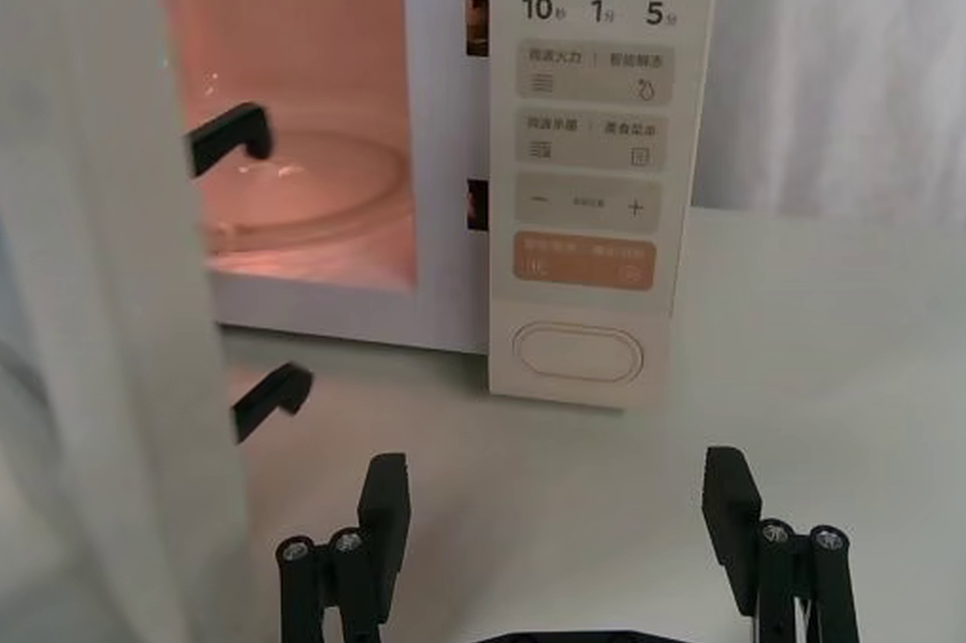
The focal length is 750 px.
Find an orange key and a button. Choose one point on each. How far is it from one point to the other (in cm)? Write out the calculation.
Orange key: at (581, 262), depth ≈ 31.0 cm
Button: at (577, 353), depth ≈ 32.9 cm
Difference across the image ≈ 4.1 cm
Depth difference = 32.9 - 31.0 = 1.9 cm
Distance = sqrt(difference across the image^2 + depth difference^2) = sqrt(4.1^2 + 1.9^2) = 4.5 cm
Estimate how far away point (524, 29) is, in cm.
27.5
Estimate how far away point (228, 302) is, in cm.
37.9
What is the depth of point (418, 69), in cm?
28.9
